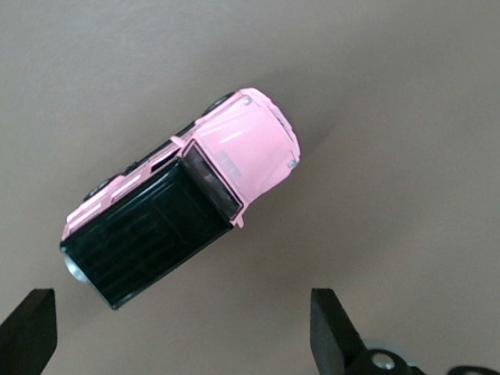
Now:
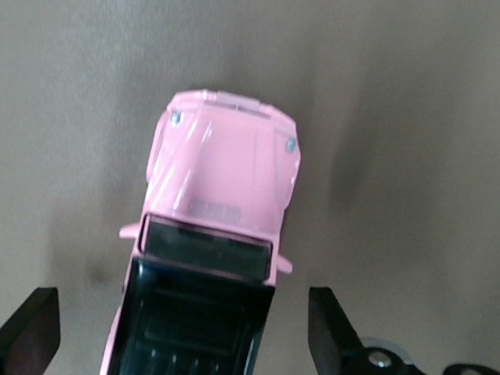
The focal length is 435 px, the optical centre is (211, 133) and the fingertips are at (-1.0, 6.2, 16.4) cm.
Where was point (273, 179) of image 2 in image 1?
[268, 175]
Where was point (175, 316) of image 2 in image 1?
[173, 203]
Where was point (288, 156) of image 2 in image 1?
[286, 168]
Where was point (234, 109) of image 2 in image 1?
[278, 121]
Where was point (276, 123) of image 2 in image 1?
[293, 147]
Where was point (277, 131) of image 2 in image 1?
[291, 151]
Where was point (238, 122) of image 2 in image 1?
[276, 131]
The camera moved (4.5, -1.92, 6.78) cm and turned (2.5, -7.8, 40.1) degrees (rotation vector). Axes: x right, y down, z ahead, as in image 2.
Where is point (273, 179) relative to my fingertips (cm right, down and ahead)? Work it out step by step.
In image 1: (268, 175)
Lens distortion: small
With the camera's turn undone = (268, 175) rotated by (-2.5, 7.8, -40.1) degrees = (346, 126)
Parallax in x = 346 - 273 = 73 px
Pixels from centre = 346 - 211 = 135 px
Depth = (focal length * move right - pixels from centre * move ahead) / parallax = (435 * 4.5 - 135 * 6.78) / 73 = (1957.5 - 915.3) / 73 = 1042.2 / 73 = 14.3 cm
Right of the camera = (x - centre x) * depth / focal length = (273 - 211) * 14.3 / 435 = 2.0 cm
Down from the camera = (y - centre y) * depth / focal length = (179 - 133) * 14.3 / 435 = 1.5 cm
From the fingertips = (right, down, depth) - fingertips = (2.0, 1.5, 14.3) - (-1.0, 6.2, 16.4) = (3.0, -4.7, -2.1) cm
Would the fingertips close on that exact spot? no
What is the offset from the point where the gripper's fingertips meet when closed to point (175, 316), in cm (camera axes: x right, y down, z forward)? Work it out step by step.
In image 1: (173, 203)
Lens distortion: small
With the camera's turn undone = (173, 203) rotated by (-2.5, 7.8, -40.1) degrees = (289, 210)
Parallax in x = 289 - 175 = 114 px
Pixels from centre = 289 - 211 = 78 px
Depth = (focal length * move right - pixels from centre * move ahead) / parallax = (435 * 4.5 - 78 * 6.78) / 114 = (1957.5 - 528.84) / 114 = 1428.66 / 114 = 12.5 cm
Right of the camera = (x - centre x) * depth / focal length = (175 - 211) * 12.5 / 435 = -1.0 cm
Down from the camera = (y - centre y) * depth / focal length = (316 - 133) * 12.5 / 435 = 5.3 cm
From the fingertips = (right, down, depth) - fingertips = (-1.0, 5.3, 12.5) - (-1.0, 6.2, 16.4) = (0.0, -0.9, -3.9) cm
Would the fingertips close on that exact spot? maybe
